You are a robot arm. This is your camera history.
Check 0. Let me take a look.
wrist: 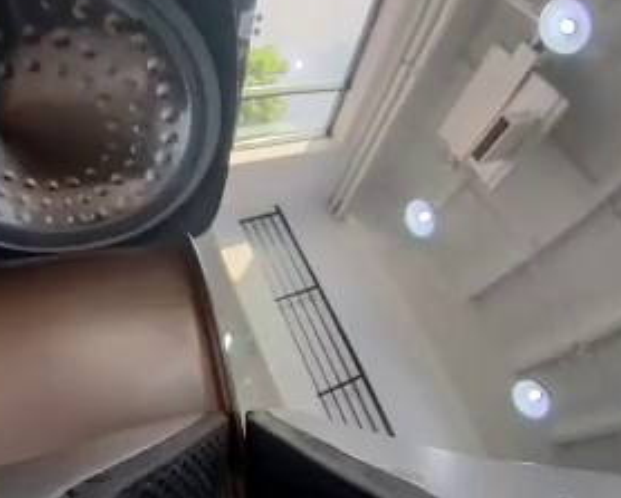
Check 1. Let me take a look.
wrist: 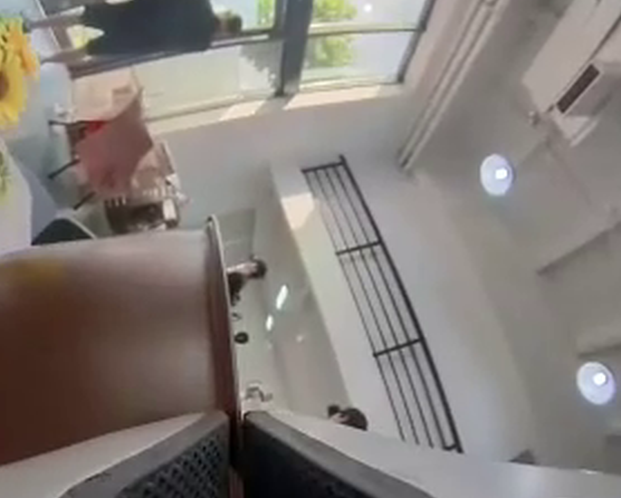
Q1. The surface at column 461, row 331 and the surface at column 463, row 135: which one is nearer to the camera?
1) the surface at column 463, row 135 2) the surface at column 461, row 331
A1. 2

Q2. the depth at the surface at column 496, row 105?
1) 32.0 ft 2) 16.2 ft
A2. 2

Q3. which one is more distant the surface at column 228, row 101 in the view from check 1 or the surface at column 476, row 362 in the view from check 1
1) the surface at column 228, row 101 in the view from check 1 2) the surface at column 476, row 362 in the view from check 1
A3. 2

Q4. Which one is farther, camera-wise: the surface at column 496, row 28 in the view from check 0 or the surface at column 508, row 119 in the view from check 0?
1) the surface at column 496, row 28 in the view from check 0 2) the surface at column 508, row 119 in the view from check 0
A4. 1

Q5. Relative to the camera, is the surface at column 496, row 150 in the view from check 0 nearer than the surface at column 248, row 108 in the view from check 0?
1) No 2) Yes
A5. 2

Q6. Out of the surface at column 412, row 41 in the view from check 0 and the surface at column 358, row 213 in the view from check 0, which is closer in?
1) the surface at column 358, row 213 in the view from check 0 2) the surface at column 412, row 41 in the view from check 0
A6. 2

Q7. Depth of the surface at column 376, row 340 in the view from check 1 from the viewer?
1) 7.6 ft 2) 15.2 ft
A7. 2

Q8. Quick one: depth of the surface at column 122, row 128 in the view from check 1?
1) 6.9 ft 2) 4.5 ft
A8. 1

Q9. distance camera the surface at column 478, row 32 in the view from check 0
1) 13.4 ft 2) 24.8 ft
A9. 1

